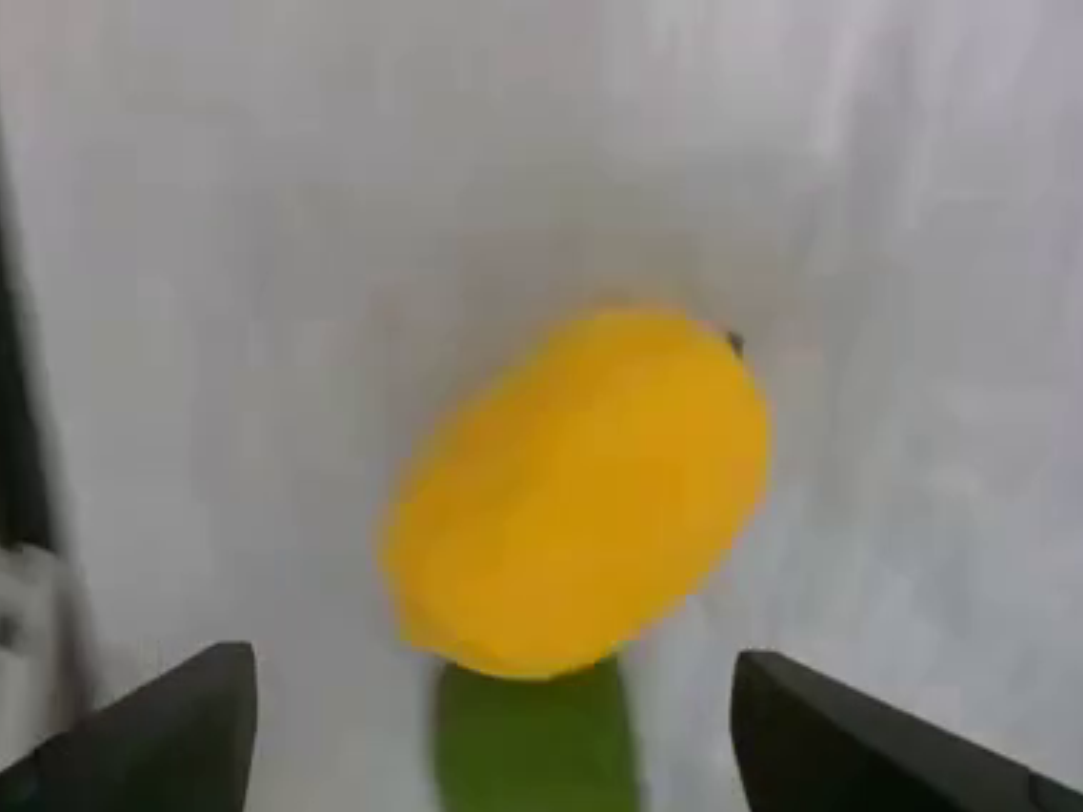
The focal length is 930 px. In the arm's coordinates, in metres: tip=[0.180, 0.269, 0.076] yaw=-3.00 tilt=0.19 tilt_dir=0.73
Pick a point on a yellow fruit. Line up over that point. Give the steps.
Yellow fruit: pixel (587, 484)
Where the gripper would land: (523, 550)
Offset right in the picture ≈ 0.008 m
Offset up in the picture ≈ 0.010 m
Picture right, in the arm's axes = (cos(yaw), sin(yaw)) = (cos(-3.00), sin(-3.00)) = (-0.990, -0.141)
Picture up, in the arm's axes = (-sin(yaw), cos(yaw)) = (0.141, -0.990)
Move = offset right · picture right + offset up · picture up = 0.008 · (-0.990, -0.141) + 0.010 · (0.141, -0.990) = (-0.007, -0.011) m
Goal = tip + move = (0.180, 0.269) + (-0.007, -0.011) = (0.173, 0.258) m
Distance to move = √((-0.007)² + (-0.011)²) = 0.013 m
Lined up before moving (within 0.02 m)? 0.013 < 0.02, so yes
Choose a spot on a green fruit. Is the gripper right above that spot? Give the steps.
Green fruit: pixel (535, 739)
Where the gripper would land: (523, 550)
Offset right in the picture ≈ 0.004 m
Offset up in the picture ≈ -0.044 m
Picture right, in the arm's axes = (cos(yaw), sin(yaw)) = (cos(-3.00), sin(-3.00)) = (-0.990, -0.141)
Picture up, in the arm's axes = (-sin(yaw), cos(yaw)) = (0.141, -0.990)
Move = offset right · picture right + offset up · picture up = 0.004 · (-0.990, -0.141) + (-0.044) · (0.141, -0.990) = (-0.010, 0.043) m
Goal = tip + move = (0.180, 0.269) + (-0.010, 0.043) = (0.170, 0.312) m
Distance to move = √((-0.010)² + 0.043²) = 0.044 m
Lined up (within 0.02 m)? 0.044 ≥ 0.02, so no
